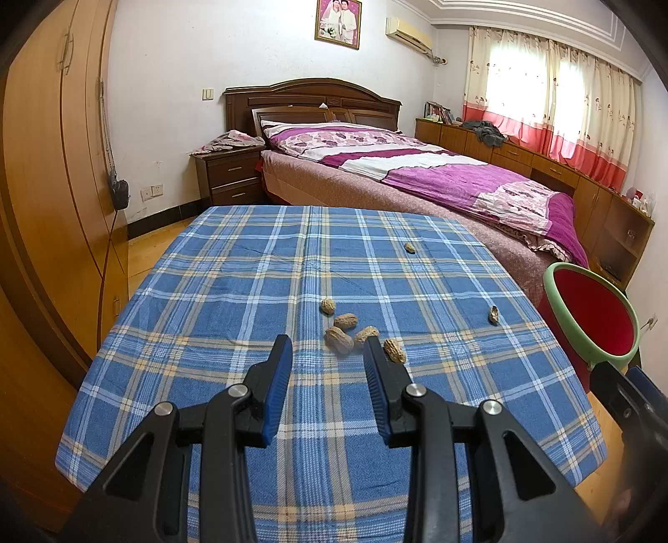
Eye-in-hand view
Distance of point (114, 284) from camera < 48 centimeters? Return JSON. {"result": false}
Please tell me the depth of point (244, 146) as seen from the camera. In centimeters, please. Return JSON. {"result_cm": 155.2}
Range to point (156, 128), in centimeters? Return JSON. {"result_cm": 128.3}
